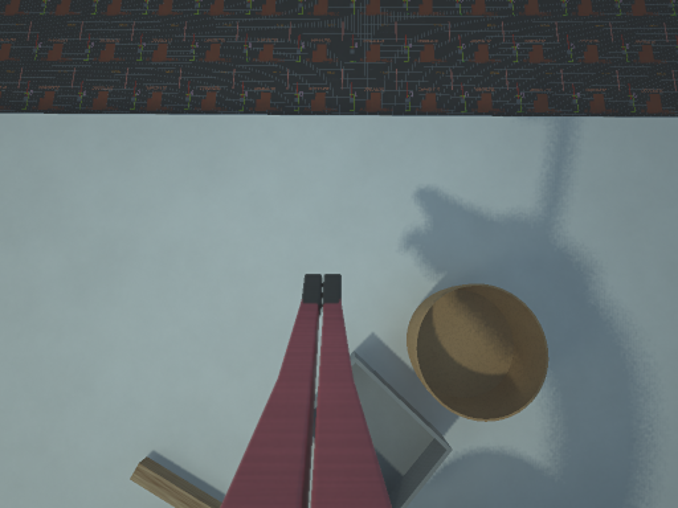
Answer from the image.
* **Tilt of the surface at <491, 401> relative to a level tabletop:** 86 degrees
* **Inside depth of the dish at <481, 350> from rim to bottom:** 1.4 inches
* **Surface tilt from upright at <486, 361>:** 90 degrees
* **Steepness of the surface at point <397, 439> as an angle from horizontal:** 0 degrees
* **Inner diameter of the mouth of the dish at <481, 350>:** 3.6 inches
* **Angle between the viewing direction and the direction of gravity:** 8 degrees
